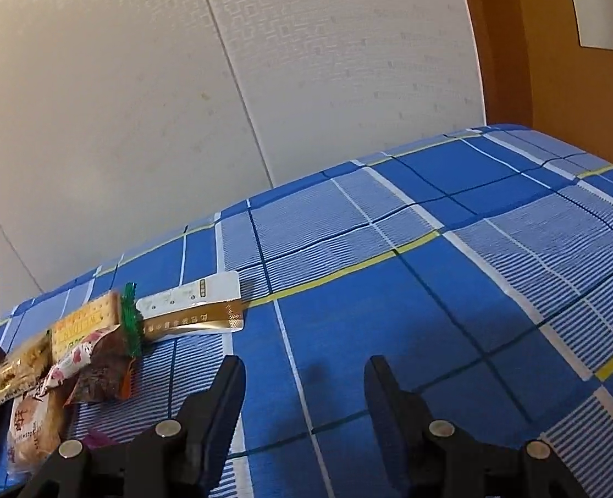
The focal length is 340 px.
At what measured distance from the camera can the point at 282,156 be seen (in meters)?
0.42

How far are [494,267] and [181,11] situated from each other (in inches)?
15.99

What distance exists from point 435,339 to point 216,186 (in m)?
0.34

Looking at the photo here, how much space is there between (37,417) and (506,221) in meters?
0.38

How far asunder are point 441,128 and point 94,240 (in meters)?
0.52

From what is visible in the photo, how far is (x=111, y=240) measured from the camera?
407 mm

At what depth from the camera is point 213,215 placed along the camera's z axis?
38.2 centimetres

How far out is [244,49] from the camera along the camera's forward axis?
0.35 metres

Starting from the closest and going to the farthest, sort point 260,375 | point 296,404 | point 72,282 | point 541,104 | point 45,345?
point 296,404 < point 260,375 < point 45,345 < point 72,282 < point 541,104

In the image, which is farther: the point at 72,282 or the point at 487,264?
the point at 72,282

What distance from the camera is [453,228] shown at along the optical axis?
0.24 m

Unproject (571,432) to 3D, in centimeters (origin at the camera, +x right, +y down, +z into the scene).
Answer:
(11.7, 7.7, 9.7)

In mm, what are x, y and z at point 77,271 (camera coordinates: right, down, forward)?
(-332, 26, 409)

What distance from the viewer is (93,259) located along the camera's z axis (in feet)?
1.34

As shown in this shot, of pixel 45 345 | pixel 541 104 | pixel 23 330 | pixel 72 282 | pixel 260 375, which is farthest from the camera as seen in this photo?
pixel 541 104

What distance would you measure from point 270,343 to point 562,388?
0.545ft

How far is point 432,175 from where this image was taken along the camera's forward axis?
0.32 m

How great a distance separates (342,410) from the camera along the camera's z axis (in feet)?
0.48

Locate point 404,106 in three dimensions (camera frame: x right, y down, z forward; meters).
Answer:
(0.137, -0.200, 0.430)

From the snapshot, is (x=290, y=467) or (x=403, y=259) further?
(x=403, y=259)

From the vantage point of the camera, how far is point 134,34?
298 millimetres

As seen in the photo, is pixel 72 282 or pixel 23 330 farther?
pixel 72 282

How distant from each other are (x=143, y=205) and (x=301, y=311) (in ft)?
0.97
